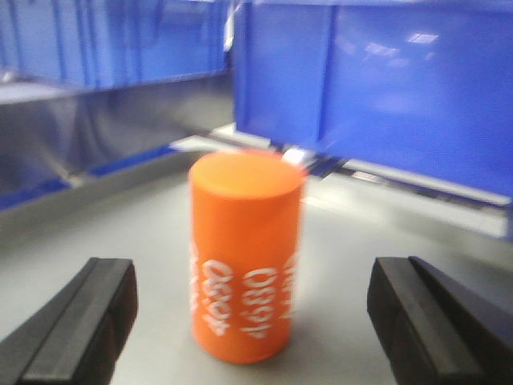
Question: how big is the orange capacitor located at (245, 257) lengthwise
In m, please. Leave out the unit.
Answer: 0.093

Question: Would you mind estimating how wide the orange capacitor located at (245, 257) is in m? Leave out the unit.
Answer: 0.044

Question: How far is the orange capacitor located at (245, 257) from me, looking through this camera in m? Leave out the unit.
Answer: 0.148

